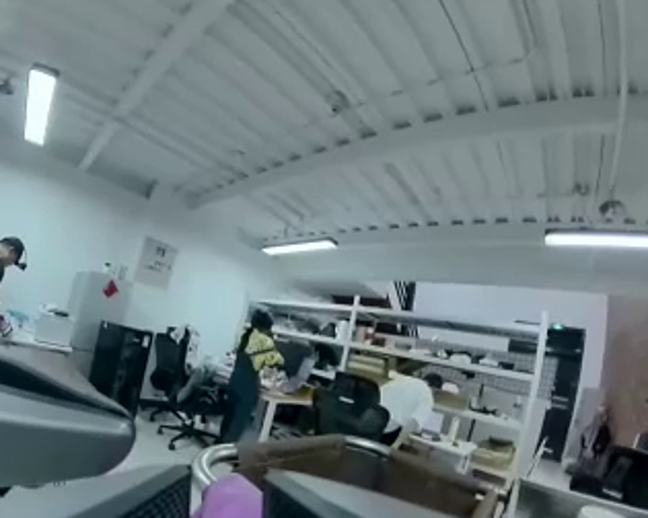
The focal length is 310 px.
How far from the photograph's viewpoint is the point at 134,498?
5.6cm

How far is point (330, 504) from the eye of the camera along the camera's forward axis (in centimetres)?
6.8

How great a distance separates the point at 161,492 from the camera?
6.4cm

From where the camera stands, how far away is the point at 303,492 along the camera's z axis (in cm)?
7.3
